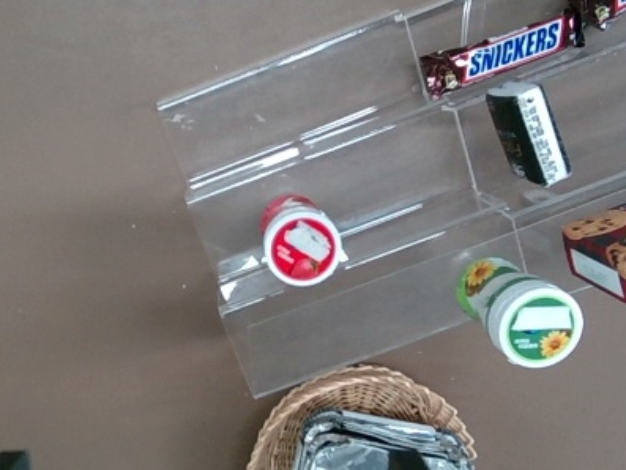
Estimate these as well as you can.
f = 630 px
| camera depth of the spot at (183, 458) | 63.8 centimeters |
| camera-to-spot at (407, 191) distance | 59.6 centimeters |
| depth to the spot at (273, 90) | 55.6 centimeters |
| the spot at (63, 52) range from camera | 53.4 centimeters |
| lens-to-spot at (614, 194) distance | 57.2 centimeters |
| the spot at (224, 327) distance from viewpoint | 60.9 centimeters |
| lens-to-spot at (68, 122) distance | 54.9 centimeters |
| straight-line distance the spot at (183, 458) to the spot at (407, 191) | 35.4 centimeters |
